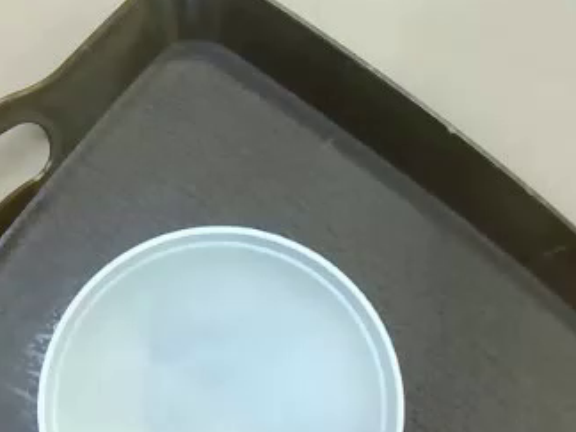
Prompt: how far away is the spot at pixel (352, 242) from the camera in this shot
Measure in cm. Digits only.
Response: 26.8

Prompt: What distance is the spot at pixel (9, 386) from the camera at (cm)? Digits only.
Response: 22.6

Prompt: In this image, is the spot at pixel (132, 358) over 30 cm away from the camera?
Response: No

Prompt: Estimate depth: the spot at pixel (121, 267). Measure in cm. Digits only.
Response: 19.5

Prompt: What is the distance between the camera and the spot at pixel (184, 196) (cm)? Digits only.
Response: 26.1

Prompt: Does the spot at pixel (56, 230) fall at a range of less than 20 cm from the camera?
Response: No

